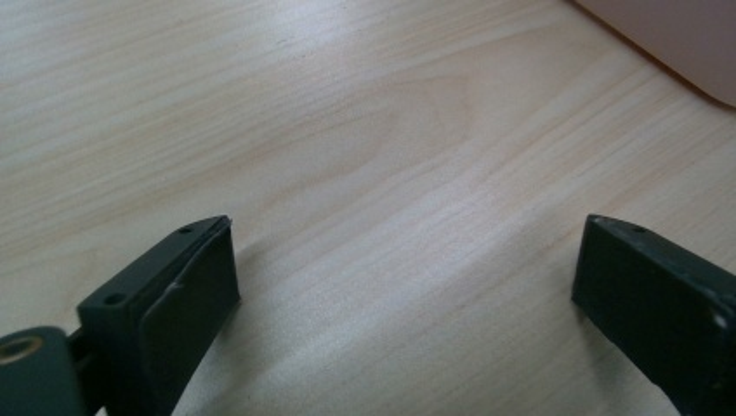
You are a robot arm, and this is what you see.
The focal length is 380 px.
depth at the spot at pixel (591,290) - 82mm
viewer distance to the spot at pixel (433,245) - 106mm
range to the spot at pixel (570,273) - 103mm
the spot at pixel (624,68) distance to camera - 134mm
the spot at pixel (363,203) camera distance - 111mm
